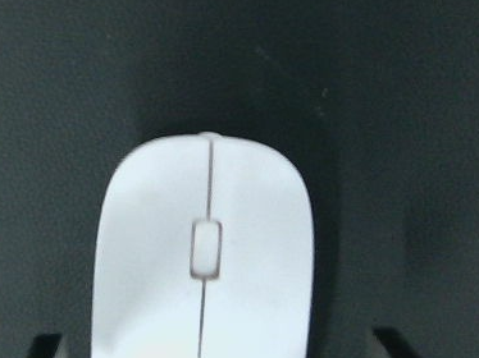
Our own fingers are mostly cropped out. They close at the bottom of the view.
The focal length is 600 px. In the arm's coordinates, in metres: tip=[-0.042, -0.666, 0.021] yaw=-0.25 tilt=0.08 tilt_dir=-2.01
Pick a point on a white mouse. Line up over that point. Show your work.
White mouse: pixel (202, 293)
Where the gripper would land: (212, 351)
Offset right in the image: about -0.002 m
Offset up in the image: about 0.017 m
Image right, in the arm's axes = (cos(yaw), sin(yaw)) = (cos(-0.25), sin(-0.25)) = (0.969, -0.247)
Image up, in the arm's axes = (-sin(yaw), cos(yaw)) = (0.247, 0.969)
Move = offset right * image right + offset up * image up = -0.002 * (0.969, -0.247) + 0.017 * (0.247, 0.969) = (0.002, 0.017) m
Goal = tip + move = (-0.042, -0.666) + (0.002, 0.017) = (-0.040, -0.649) m
Distance to move = sqrt(0.002^2 + 0.017^2) = 0.017 m
Lined up before moving (within 0.02 m)? 0.017 < 0.02, so yes
